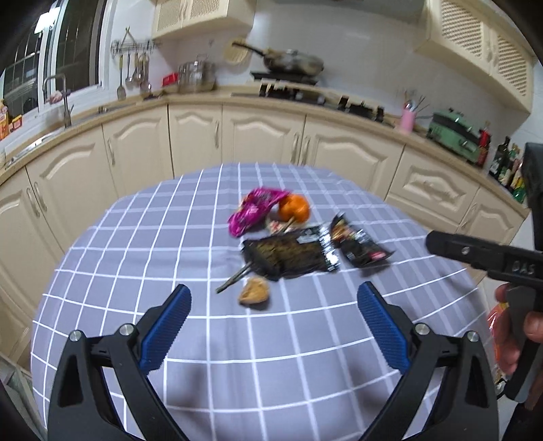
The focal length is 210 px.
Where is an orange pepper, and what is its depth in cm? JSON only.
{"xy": [293, 206], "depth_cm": 23.3}
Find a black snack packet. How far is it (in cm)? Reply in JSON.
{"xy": [357, 245], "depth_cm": 21.8}
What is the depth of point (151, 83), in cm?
117.7
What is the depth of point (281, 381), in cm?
11.8
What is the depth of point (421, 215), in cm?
73.8
